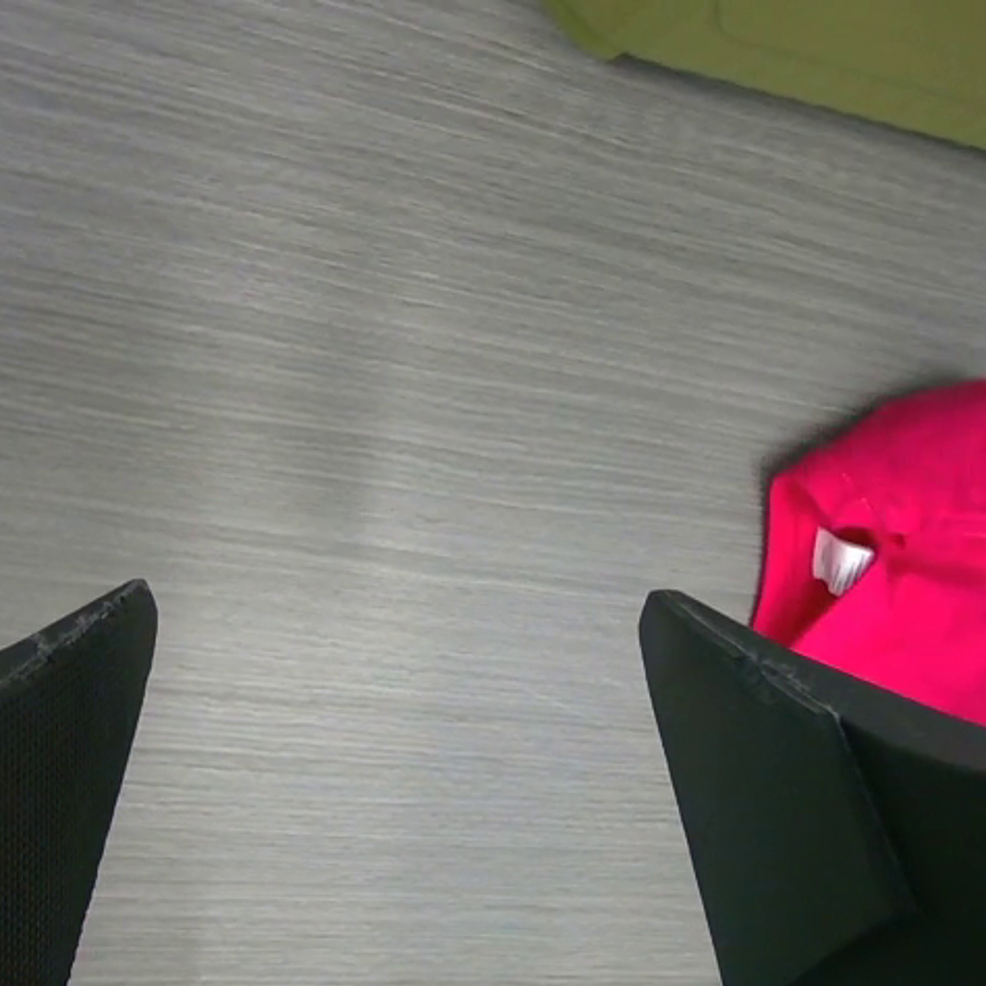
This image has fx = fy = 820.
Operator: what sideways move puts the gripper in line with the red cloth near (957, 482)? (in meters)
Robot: right by 0.256m
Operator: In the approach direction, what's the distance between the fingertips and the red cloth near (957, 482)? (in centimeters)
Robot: around 16.6cm
